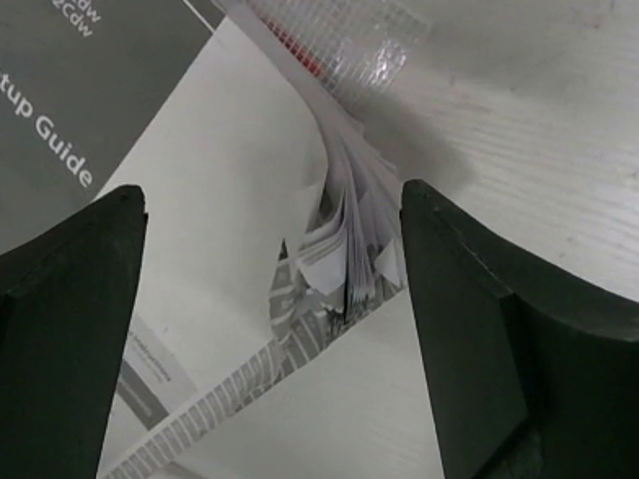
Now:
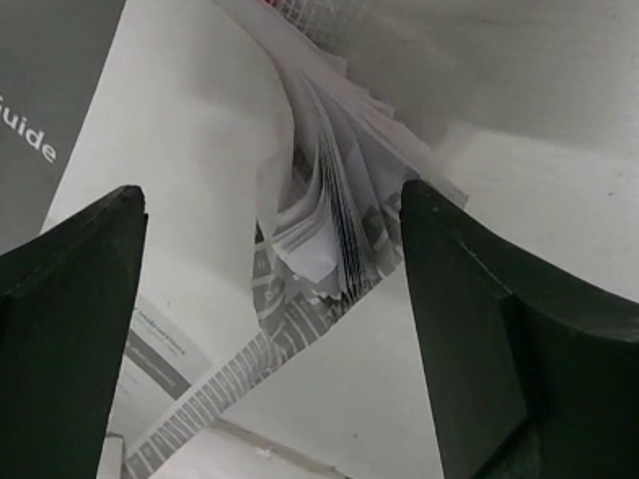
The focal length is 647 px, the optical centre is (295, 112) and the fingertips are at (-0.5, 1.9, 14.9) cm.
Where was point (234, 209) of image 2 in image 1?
[263, 233]
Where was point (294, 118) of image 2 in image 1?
[327, 160]
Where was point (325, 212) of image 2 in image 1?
[343, 235]
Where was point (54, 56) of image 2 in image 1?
[116, 93]
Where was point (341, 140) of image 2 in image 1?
[358, 185]
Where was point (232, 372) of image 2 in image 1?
[216, 397]
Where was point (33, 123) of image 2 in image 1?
[77, 149]
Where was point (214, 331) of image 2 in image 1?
[207, 355]
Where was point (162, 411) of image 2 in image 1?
[131, 443]
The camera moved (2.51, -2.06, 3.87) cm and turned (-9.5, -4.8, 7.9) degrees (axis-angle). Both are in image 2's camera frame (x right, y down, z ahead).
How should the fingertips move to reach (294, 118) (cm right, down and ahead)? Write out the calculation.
Same point in image 1: (327, 160)
Lens distortion: small
With the camera's turn undone = (327, 160) rotated by (9.5, 4.8, -7.9) degrees = (381, 44)
Disparity in x = 381 − 294 = 87 px
Pixels from centre = 381 − 295 = 86 px
Depth = (focal length × move right − pixels from centre × move ahead) ÷ disparity = (647 × 2.51 − 86 × 3.87) ÷ 87 = (1623.97 − 332.82) ÷ 87 = 1291.15 ÷ 87 = 14.8 cm
Right of the camera = (x − centre x) × depth ÷ focal length = (294 − 295) × 14.8 ÷ 647 = 0.0 cm
Down from the camera = (y − centre y) × depth ÷ focal length = (118 − 112) × 14.8 ÷ 647 = 0.1 cm
From the fingertips = (right, down, depth) − fingertips = (0.0, 0.1, 14.8) − (-0.5, 1.9, 14.9) = (0.5, -1.8, -0.1) cm
Between the fingers? maybe
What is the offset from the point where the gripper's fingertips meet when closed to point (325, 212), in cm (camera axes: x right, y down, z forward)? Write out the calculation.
Same point in image 1: (343, 235)
Lens distortion: small
With the camera's turn undone = (343, 235) rotated by (9.5, 4.8, -7.9) degrees = (406, 116)
Disparity in y = 116 − 212 = -96 px
Pixels from centre = 116 − 112 = 4 px
Depth = (focal length × move down − pixels from centre × move ahead) ÷ disparity = (647 × (-2.06) − 4 × 3.87) ÷ (-96) = (-1332.82 − 15.48) ÷ (-96) = -1348.3 ÷ (-96) = 14.0 cm
Right of the camera = (x − centre x) × depth ÷ focal length = (325 − 295) × 14.0 ÷ 647 = 0.6 cm
Down from the camera = (y − centre y) × depth ÷ focal length = (212 − 112) × 14.0 ÷ 647 = 2.2 cm
From the fingertips = (right, down, depth) − fingertips = (0.6, 2.2, 14.0) − (-0.5, 1.9, 14.9) = (1.1, 0.3, -0.9) cm
Between the fingers? yes
